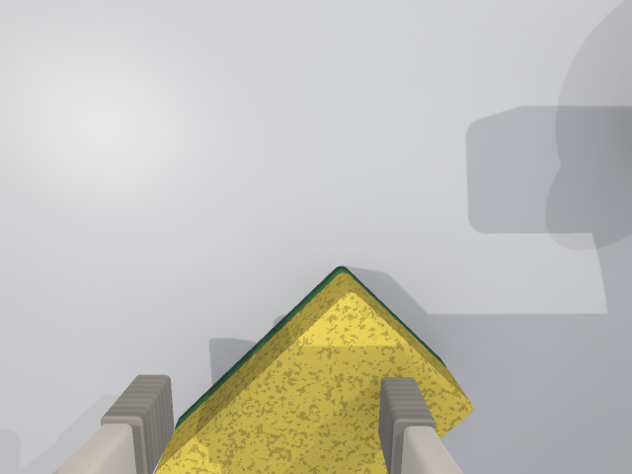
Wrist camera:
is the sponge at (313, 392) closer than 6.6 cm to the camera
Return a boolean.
False
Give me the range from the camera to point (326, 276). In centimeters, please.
Close to 12.4 cm.
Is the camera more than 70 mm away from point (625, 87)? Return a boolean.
True
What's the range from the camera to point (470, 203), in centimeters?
12.1 cm, roughly.
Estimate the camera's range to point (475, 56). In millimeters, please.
Roughly 110 mm from the viewpoint.
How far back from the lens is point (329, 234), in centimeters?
Depth: 12.1 cm.
